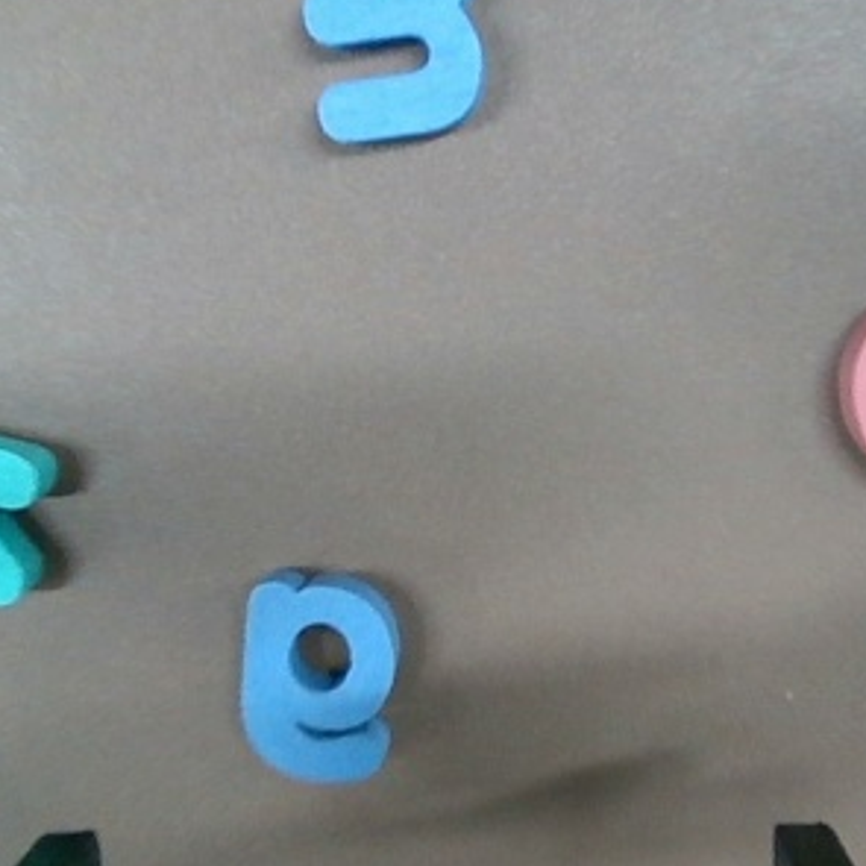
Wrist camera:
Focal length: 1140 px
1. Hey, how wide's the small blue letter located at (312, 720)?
2.4 centimetres.
